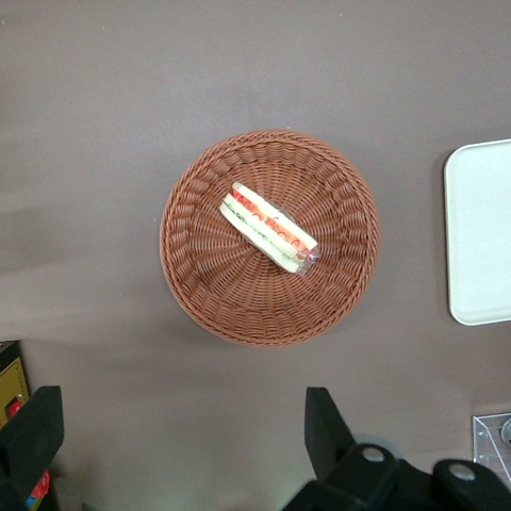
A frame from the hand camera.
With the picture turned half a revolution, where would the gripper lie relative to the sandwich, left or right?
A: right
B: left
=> A: right
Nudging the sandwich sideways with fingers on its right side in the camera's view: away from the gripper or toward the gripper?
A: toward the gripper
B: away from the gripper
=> A: toward the gripper
